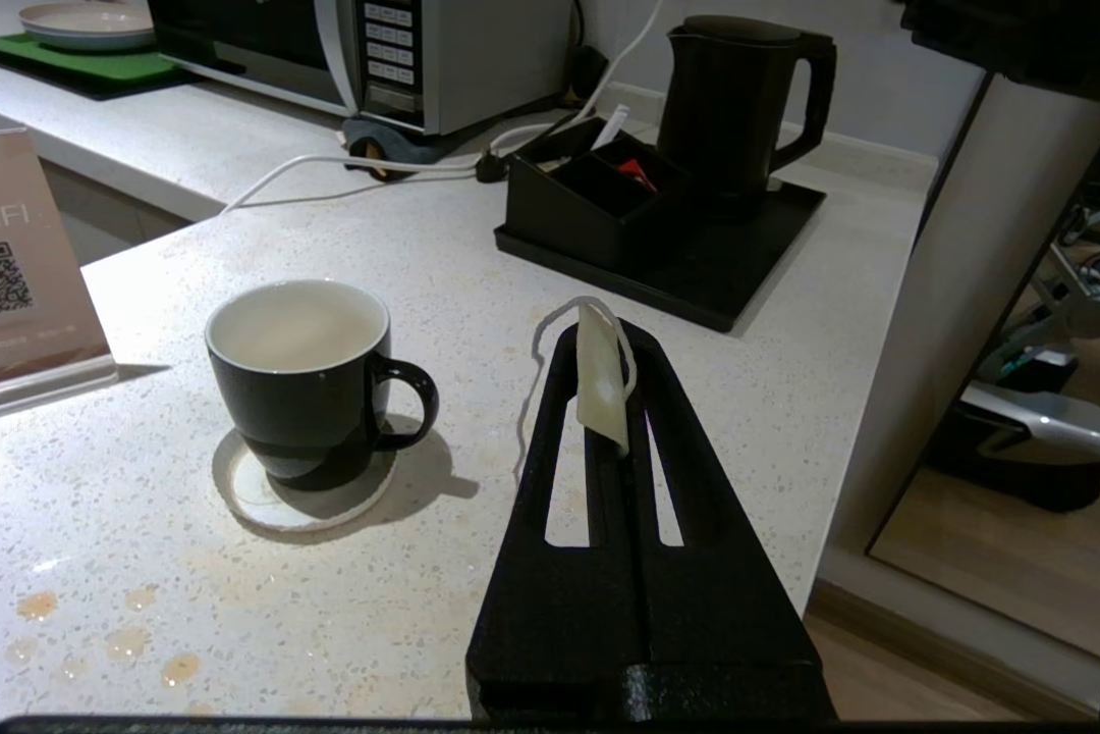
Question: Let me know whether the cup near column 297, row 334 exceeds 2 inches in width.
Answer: Yes.

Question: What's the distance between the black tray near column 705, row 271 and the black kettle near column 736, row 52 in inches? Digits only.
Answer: 8.4

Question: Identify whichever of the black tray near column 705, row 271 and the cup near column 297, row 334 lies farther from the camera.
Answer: black tray

